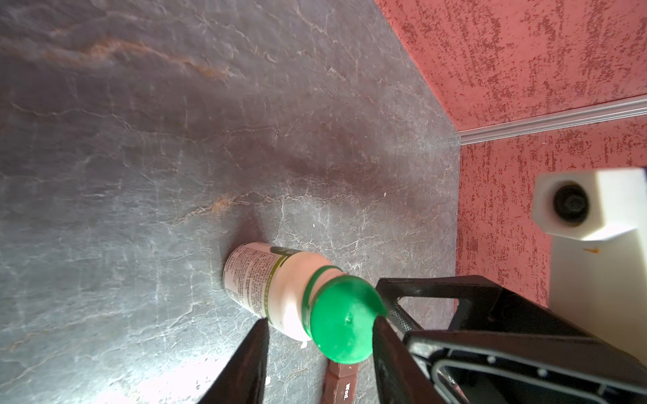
**Which way, and how far, should the hand shift sideways to be centered on the green cap at 344,318? [millimetres]**
13 mm right to line up with the green cap at 344,318.

**How much more forward travel do the fingers need to be level with the green cap at 344,318? [millimetres]**
Roughly 14 mm.

